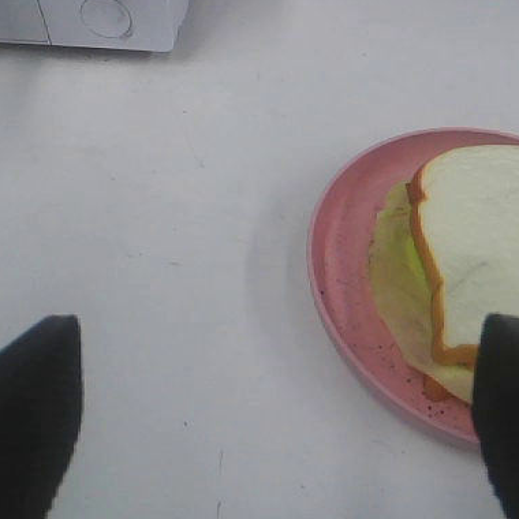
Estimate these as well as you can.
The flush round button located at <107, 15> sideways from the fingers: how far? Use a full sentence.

The horizontal offset in the image from the tool tip to the flush round button located at <107, 15> is 116 mm to the left.

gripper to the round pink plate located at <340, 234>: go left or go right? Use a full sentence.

From the hand's current position, the round pink plate located at <340, 234> is to the right.

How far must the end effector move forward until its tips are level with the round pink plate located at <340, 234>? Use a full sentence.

Only counting the approach direction, the round pink plate located at <340, 234> is forward of the fingertip plane by 281 mm.

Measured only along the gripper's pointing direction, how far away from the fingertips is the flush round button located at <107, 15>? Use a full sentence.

Moving straight along its axis, the tool tip reaches the level of the flush round button located at <107, 15> after 406 mm.

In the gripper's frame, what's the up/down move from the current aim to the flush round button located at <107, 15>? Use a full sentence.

The vertical component of the flush round button located at <107, 15>'s offset from the gripper axis, in the wrist image, is 12 mm up.

